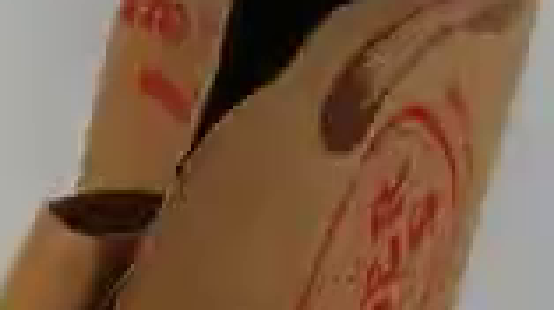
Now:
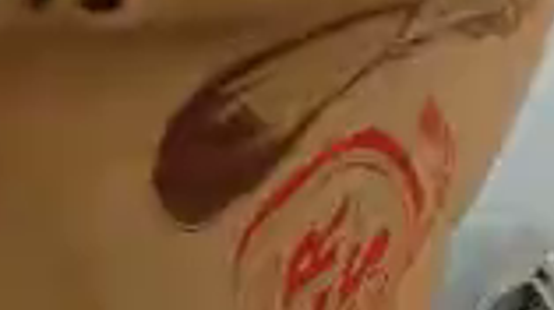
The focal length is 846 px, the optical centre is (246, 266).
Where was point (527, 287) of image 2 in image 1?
out of view
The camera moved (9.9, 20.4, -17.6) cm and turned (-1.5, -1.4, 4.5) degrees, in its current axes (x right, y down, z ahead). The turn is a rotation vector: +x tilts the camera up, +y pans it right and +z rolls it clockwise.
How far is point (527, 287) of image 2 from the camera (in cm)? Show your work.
In image 1: out of view, so can't triangulate
Depth ≈ 60.1 cm
